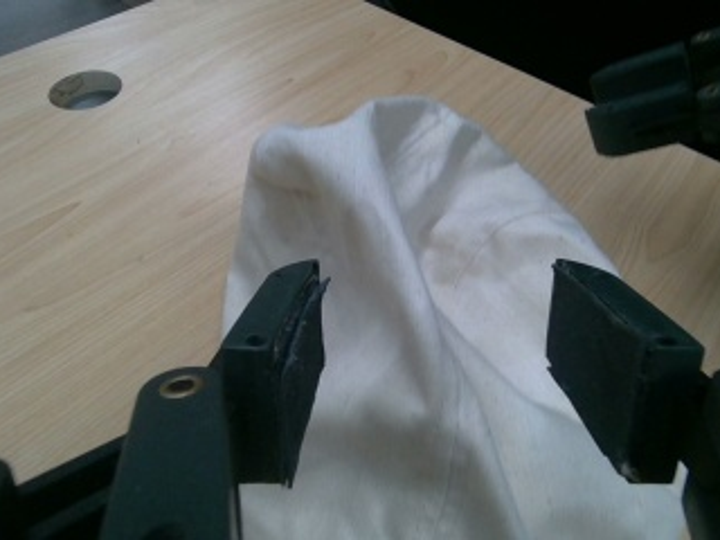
I'm wondering how far pixel (154,165) is from the cloth @ (426,226). I need it in mm. Number only.
=> 185
What is the distance between the camera and the cloth @ (426,226) (mm)? Number only.
=> 241
What distance is pixel (289,39) from the camera at (mm)? Number only.
=> 411
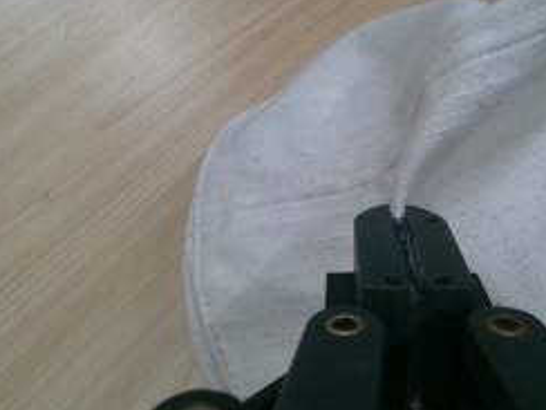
I'm wondering how far the stitched brim @ (206,276) is from pixel (146,115). I need it in mm. Number only.
=> 83
What is the distance between the camera and the stitched brim @ (206,276) (mm)? Number only.
=> 164
What distance is pixel (520,323) from the camera at (mm)? Number only.
=> 68
